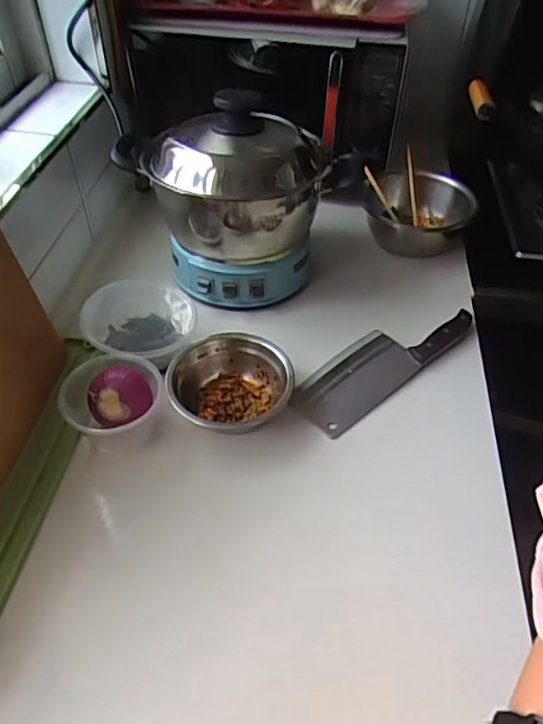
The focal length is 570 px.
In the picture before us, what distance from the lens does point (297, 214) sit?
83.0 cm

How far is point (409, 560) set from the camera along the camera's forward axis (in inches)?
22.92

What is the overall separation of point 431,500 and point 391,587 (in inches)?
4.51

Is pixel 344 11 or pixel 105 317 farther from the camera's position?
pixel 344 11

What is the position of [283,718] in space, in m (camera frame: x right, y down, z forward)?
(0.010, 0.306, 0.486)

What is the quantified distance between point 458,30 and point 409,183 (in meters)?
0.353

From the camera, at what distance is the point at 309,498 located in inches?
24.96

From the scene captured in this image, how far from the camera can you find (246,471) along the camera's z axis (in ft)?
2.168

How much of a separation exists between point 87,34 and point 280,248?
1.535 ft

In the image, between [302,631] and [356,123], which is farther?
[356,123]

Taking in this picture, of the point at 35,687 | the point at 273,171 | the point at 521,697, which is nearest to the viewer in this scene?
the point at 521,697

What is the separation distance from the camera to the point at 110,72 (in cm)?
91.9

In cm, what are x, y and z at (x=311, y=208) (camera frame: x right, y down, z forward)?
(6.0, -22.9, 84.4)

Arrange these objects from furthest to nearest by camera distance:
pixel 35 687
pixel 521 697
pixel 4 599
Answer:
pixel 4 599 > pixel 35 687 > pixel 521 697

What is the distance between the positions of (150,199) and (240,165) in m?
0.349

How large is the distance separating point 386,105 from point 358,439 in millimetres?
609

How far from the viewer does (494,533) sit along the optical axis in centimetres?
59.2

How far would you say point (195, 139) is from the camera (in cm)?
71.4

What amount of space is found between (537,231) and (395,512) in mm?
728

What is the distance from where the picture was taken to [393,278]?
929 millimetres

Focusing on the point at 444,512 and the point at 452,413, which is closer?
the point at 444,512

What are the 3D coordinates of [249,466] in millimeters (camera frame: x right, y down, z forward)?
(-26, 122, 665)

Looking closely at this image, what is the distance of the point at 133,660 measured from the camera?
523 millimetres
